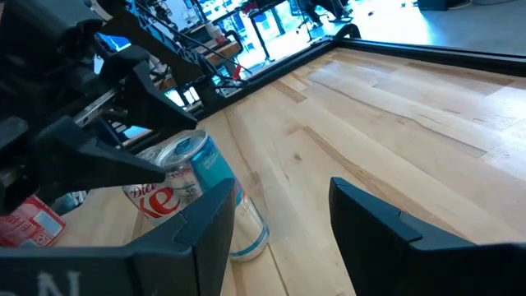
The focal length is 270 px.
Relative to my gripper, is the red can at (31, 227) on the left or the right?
left
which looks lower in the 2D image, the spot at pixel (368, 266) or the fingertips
the spot at pixel (368, 266)
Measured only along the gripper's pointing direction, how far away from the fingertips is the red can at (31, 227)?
about 8.1 inches
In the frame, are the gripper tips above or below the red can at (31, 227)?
above
